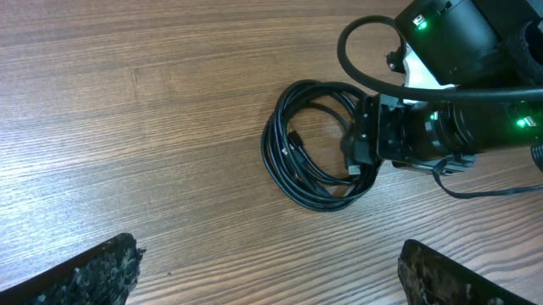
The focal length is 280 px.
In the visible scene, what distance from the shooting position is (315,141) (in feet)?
1.13

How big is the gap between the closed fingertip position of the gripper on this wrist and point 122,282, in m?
0.05

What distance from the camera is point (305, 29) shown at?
1.227 ft

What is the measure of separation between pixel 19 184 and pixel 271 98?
0.27m

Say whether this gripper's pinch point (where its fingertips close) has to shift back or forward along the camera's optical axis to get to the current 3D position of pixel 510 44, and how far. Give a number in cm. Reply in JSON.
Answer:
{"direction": "forward", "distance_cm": 5.7}

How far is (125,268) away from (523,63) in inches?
8.51

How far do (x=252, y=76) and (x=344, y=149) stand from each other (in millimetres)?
143

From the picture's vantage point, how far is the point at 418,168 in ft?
0.86

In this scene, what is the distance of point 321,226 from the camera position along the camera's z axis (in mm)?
323

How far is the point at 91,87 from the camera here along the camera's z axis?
289mm

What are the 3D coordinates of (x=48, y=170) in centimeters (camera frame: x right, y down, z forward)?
(-21.6, 1.7, 26.4)

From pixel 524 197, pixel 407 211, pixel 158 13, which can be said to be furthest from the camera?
pixel 524 197

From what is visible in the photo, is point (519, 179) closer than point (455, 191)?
No

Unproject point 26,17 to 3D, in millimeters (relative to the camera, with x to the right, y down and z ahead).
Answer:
(-258, -143, 287)

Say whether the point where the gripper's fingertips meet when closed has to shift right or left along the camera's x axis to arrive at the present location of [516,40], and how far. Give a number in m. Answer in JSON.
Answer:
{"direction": "right", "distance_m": 0.135}

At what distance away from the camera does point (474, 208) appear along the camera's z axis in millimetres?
387

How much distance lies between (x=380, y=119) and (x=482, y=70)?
0.09 meters

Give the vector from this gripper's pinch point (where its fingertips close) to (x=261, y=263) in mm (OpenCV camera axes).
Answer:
(-10, 85, 202)

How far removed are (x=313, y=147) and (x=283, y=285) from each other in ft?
0.53

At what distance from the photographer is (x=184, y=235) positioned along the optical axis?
283mm

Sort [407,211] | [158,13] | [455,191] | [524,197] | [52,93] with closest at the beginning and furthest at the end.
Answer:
[52,93] < [158,13] < [407,211] < [455,191] < [524,197]

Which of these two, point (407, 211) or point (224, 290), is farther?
point (407, 211)

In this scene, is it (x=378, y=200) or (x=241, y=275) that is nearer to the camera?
(x=241, y=275)

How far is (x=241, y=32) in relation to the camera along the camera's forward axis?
1.141 feet

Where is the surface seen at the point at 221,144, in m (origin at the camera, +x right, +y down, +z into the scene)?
(-0.057, -0.010, 0.312)

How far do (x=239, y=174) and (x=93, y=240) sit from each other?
15.6 cm

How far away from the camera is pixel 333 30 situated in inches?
15.21
